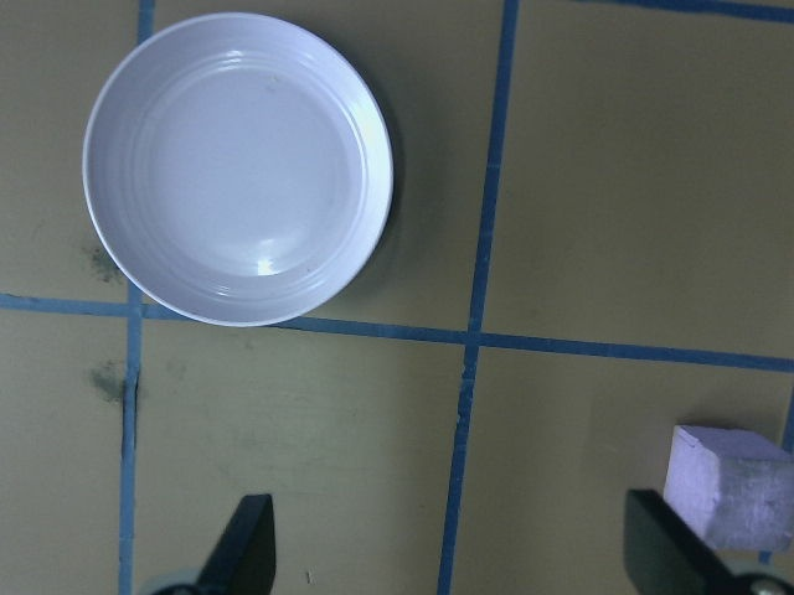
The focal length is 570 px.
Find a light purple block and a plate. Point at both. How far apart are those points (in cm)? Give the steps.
Light purple block: pixel (728, 486), depth ≈ 35.9 cm
Plate: pixel (238, 151), depth ≈ 38.8 cm
Offset in the image plane ≈ 38.3 cm
Depth offset = 38.8 - 35.9 = 2.9 cm
Straight-line distance = √(offset in the image plane² + depth offset²) = √(38.3² + 2.9²) = 38.4 cm
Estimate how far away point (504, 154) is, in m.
0.39
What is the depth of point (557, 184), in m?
0.40
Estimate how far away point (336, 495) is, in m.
0.42
